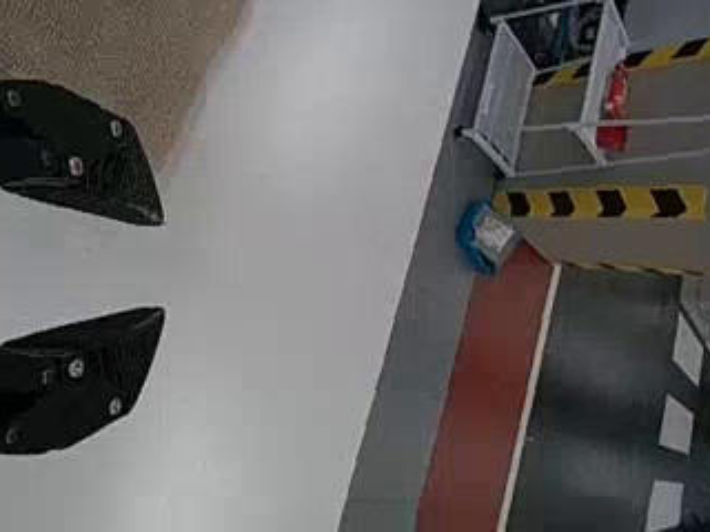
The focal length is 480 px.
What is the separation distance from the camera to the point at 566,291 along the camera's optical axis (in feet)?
10.226

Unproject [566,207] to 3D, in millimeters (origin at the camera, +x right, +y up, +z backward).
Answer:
(897, 251, -2093)

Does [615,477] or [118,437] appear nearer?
[118,437]

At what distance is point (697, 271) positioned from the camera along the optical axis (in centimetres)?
235.0

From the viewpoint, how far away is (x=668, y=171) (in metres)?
1.844

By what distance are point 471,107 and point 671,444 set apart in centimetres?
568.2

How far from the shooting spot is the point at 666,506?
5.925 m

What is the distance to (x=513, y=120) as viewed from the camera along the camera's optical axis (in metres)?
2.219

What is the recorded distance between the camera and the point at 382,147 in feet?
1.499

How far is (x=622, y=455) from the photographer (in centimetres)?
437.1

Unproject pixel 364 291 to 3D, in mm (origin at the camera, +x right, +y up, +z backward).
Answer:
(9, -24, -454)

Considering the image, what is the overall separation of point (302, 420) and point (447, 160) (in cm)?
174.9

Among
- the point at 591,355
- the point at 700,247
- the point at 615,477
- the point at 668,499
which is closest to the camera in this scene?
the point at 700,247

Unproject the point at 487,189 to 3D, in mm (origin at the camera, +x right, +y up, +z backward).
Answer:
(607, 355, -2264)

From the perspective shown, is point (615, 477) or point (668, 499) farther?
point (668, 499)

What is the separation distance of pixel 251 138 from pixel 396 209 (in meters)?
0.177

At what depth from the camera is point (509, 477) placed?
2697mm

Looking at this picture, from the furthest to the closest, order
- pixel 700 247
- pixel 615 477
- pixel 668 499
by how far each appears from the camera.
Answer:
pixel 668 499 → pixel 615 477 → pixel 700 247

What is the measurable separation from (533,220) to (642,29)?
0.910m

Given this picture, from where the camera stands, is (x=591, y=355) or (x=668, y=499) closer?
(x=591, y=355)

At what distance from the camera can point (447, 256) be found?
206.0cm

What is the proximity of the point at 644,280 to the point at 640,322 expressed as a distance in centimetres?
38.6

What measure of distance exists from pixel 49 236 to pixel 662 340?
6007 millimetres
